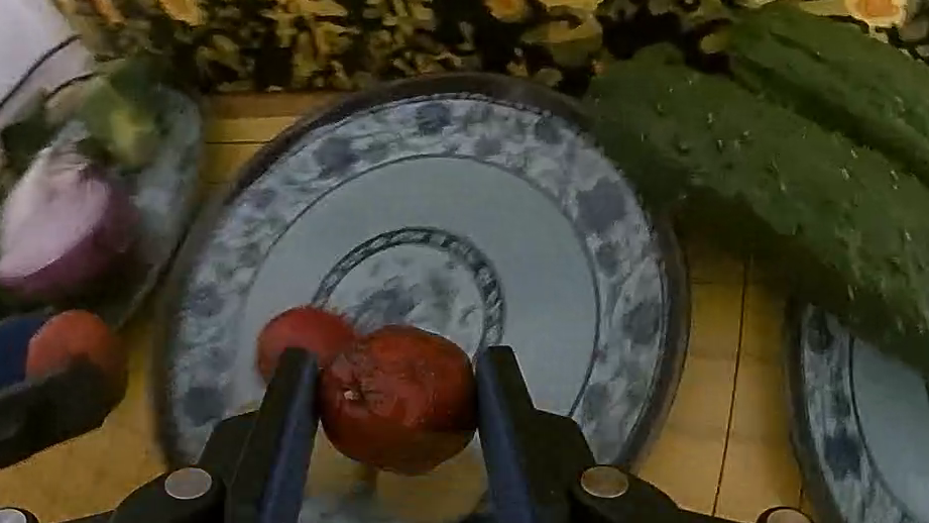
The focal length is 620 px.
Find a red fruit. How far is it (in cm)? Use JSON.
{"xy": [396, 395], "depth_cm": 10.4}
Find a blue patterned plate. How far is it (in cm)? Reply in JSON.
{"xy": [463, 208], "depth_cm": 20.3}
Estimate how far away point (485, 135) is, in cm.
21.1
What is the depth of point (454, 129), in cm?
21.7
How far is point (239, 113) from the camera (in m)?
0.295
